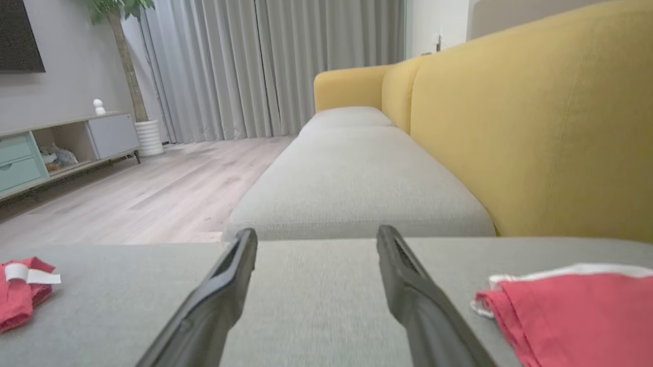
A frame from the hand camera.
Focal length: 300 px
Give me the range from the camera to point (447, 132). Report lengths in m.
The distance between the lens and point (447, 132) is 0.94m.

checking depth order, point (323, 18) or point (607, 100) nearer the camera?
Of point (323, 18) and point (607, 100), the shallower in depth is point (607, 100).

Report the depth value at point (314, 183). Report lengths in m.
Point (314, 183) lies at roughly 0.70m from the camera.

